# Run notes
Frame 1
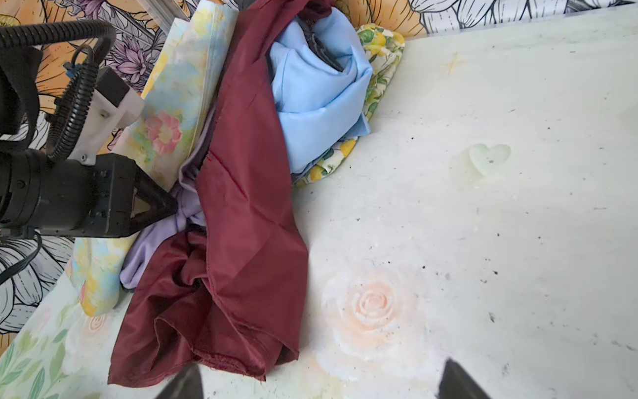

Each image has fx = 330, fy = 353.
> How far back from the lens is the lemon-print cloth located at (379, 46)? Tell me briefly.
The lemon-print cloth located at (379, 46) sits about 37.2 centimeters away.
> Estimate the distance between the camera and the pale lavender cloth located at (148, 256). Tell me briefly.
Maybe 37.3 centimeters.
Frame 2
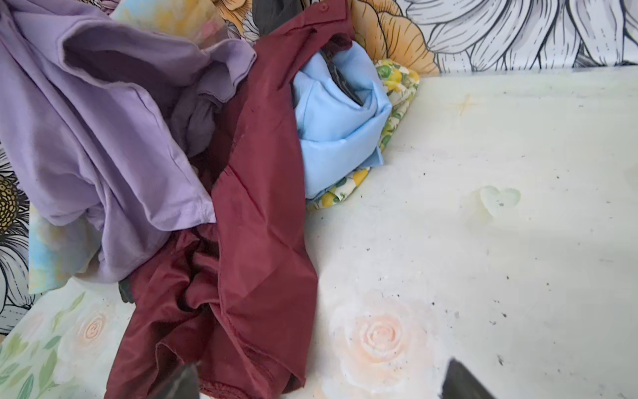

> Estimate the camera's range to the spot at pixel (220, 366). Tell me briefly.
31.4 centimeters.
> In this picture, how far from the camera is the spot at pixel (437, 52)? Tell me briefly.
The camera is 45.2 centimeters from the spot at pixel (437, 52).
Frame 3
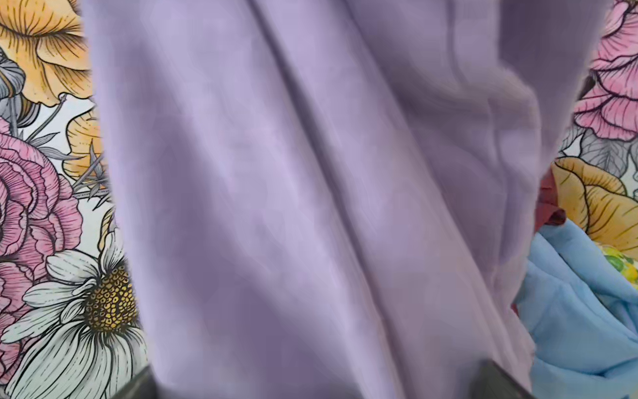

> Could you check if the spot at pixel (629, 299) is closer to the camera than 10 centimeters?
no
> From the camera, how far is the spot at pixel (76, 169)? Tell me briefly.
Close to 46.1 centimeters.
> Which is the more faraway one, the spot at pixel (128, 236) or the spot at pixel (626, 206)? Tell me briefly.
I'd go with the spot at pixel (626, 206).
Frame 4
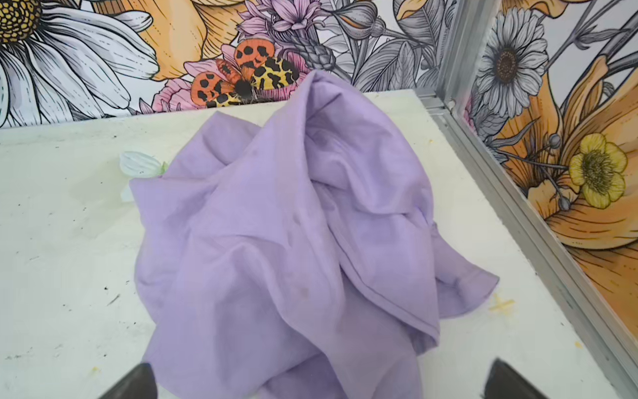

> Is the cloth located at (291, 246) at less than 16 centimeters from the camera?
no
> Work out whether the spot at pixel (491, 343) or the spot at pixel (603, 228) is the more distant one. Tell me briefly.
It's the spot at pixel (603, 228).
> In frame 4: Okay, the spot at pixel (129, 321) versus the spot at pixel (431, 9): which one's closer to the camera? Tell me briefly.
The spot at pixel (129, 321) is closer to the camera.
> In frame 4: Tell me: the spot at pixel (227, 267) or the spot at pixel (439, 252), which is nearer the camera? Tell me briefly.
Going with the spot at pixel (227, 267).
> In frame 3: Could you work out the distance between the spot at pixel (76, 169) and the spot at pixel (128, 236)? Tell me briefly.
About 49.0 centimeters apart.
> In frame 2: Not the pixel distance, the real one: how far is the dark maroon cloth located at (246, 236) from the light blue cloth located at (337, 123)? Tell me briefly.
12.9 centimeters or so.
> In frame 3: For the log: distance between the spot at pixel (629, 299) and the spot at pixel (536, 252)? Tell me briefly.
I get 6.4 centimeters.
